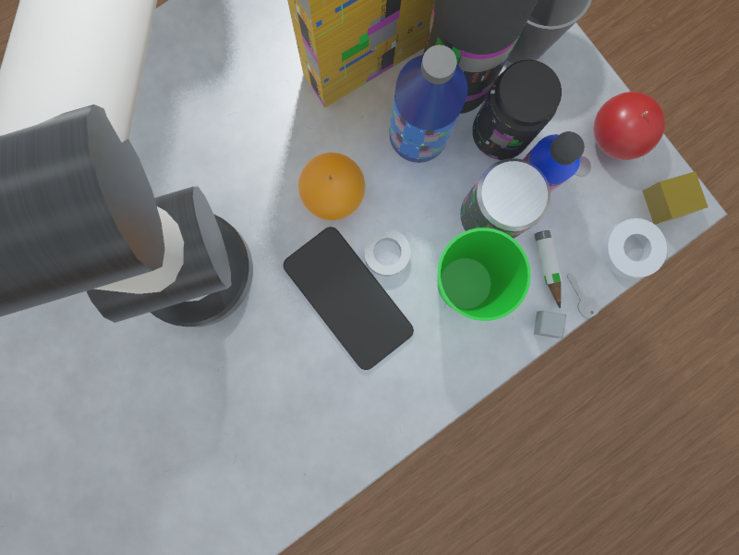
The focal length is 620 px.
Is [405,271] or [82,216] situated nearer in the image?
[82,216]

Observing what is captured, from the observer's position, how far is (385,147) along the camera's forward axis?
0.727 meters

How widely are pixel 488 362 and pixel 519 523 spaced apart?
1079 millimetres

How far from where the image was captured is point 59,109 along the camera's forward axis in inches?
13.33

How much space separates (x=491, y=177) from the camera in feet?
2.010

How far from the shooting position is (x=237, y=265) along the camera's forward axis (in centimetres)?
67.5

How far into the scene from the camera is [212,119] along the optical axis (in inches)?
28.60

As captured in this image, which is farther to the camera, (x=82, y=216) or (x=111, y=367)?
(x=111, y=367)

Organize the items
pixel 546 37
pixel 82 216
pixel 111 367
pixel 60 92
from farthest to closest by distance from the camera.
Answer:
pixel 111 367, pixel 546 37, pixel 60 92, pixel 82 216

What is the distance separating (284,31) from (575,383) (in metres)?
1.251

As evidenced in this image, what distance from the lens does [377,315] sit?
0.699 metres

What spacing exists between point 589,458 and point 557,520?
181 millimetres

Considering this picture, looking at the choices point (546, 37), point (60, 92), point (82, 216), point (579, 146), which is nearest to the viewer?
point (82, 216)

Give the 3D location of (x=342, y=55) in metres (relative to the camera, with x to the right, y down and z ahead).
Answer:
(-0.028, -0.226, 0.625)

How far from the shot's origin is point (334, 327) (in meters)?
0.697

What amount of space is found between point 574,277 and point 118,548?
595 mm

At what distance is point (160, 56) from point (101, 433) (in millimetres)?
442

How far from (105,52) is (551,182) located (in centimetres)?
44.7

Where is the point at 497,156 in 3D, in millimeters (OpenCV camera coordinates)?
(148, -139, 712)

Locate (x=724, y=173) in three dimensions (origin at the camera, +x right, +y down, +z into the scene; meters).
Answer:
(0.981, -0.287, 1.702)

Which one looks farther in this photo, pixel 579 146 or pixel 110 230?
pixel 579 146

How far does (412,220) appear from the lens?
719 mm

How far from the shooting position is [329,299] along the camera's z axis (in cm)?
70.0
